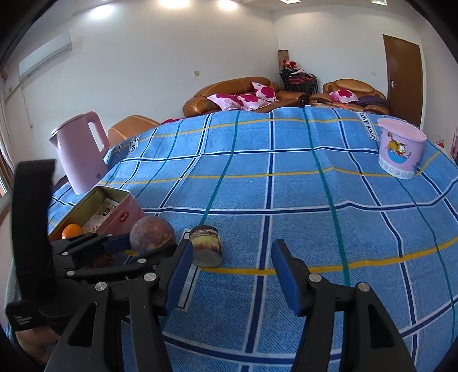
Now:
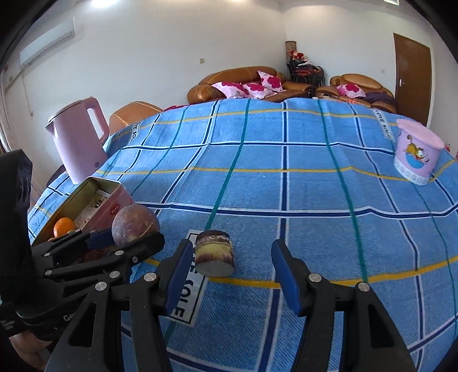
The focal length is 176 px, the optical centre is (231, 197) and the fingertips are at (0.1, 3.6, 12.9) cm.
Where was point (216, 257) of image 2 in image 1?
[205, 246]
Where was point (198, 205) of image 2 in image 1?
[192, 208]
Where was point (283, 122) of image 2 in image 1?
[270, 131]
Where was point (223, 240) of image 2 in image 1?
[212, 233]
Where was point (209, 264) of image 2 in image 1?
[200, 255]
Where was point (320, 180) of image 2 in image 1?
[303, 181]
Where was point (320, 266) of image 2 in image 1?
[300, 254]
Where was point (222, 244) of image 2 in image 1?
[210, 236]
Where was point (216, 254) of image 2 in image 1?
[205, 244]
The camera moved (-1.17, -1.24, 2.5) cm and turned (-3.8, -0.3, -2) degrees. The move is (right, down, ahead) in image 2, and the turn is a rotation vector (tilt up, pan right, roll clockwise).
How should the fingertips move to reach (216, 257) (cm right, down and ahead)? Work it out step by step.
Match in image 1: (205, 246)
Lens distortion: small
Corrected for the turn = (205, 246) rotated by (3.8, 0.3, 2) degrees = (205, 233)
Disparity in y = 233 - 257 = -24 px
Pixels from centre = 233 - 197 = 36 px
Depth = (focal length * move down - pixels from centre * move ahead) / disparity = (176 * (-1.24) - 36 * 2.5) / (-24) = (-218.24 - 90) / (-24) = -308.24 / (-24) = 12.8 cm
Right of the camera ≈ -1.1 cm
Down from the camera ≈ 4.6 cm
Offset = (right, down, depth) - fingertips = (-1.1, 4.6, 12.8) - (0.1, 3.6, 12.9) = (-1.2, 1.0, -0.1) cm
Would closing now pinch that exact spot? yes
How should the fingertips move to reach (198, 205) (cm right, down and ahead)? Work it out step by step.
Match in image 1: (192, 208)
Lens distortion: small
Corrected for the turn = (192, 208) rotated by (3.8, 0.3, 2) degrees = (193, 195)
Disparity in y = 195 - 205 = -10 px
Pixels from centre = 195 - 197 = -2 px
Depth = (focal length * move down - pixels from centre * move ahead) / disparity = (176 * (-1.24) - (-2) * 2.5) / (-10) = (-218.24 - (-5)) / (-10) = -213.24 / (-10) = 21.3 cm
Right of the camera = (x - centre x) * depth / focal length = (198 - 231) * 21.3 / 176 = -4.0 cm
Down from the camera = (y - centre y) * depth / focal length = (205 - 197) * 21.3 / 176 = 1.0 cm
Offset = (right, down, depth) - fingertips = (-4.0, 1.0, 21.3) - (0.1, 3.6, 12.9) = (-4.1, -2.6, 8.4) cm
Would closing now pinch that exact spot? no
